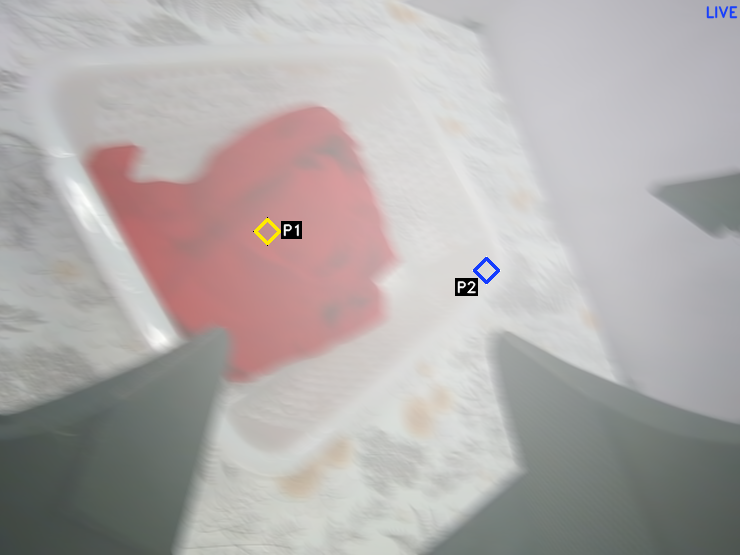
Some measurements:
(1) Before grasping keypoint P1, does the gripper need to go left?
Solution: yes
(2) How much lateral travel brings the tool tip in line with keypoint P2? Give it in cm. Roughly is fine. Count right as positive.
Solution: 12
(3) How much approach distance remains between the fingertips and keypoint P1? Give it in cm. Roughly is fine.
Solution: 16
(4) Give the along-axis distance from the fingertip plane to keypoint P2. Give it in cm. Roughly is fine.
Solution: 22
